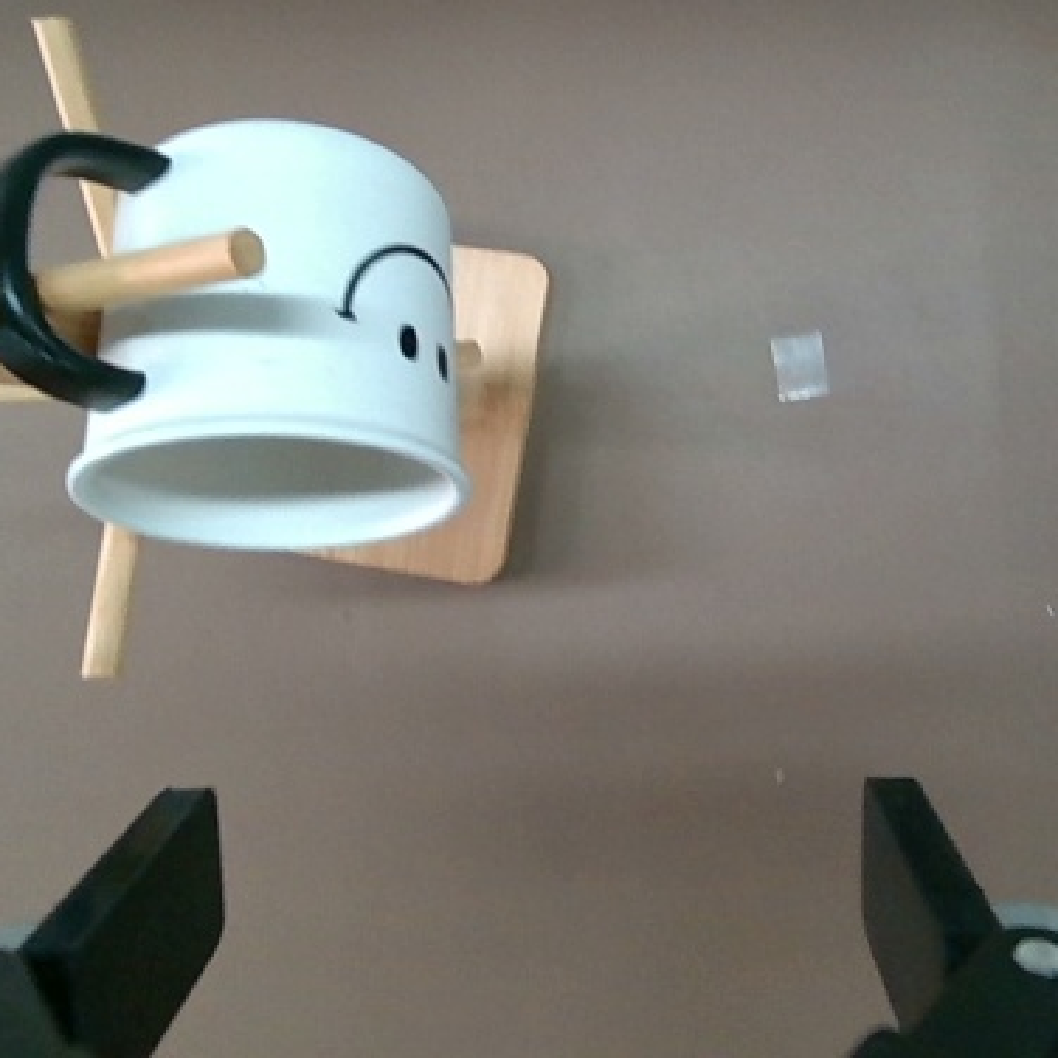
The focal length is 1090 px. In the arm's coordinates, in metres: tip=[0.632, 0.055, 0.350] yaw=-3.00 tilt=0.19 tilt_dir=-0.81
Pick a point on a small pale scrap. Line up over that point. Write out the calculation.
Small pale scrap: at (797, 355)
Where the gripper would land: (682, 572)
Gap right in the picture ≈ 0.058 m
Gap up in the picture ≈ 0.102 m
Picture right, in the arm's axes = (cos(yaw), sin(yaw)) = (cos(-3.00), sin(-3.00)) = (-0.990, -0.141)
Picture up, in the arm's axes = (-sin(yaw), cos(yaw)) = (0.141, -0.990)
Move = gap right × picture right + gap up × picture up = 0.058 × (-0.990, -0.141) + 0.102 × (0.141, -0.990) = (-0.043, -0.109) m
Target = tip + move = (0.632, 0.055) + (-0.043, -0.109) = (0.589, -0.054) m
Distance to move = √((-0.043)² + (-0.109)²) = 0.117 m
Lined up before the move (within 0.02 m)? 0.117 ≥ 0.02, so no
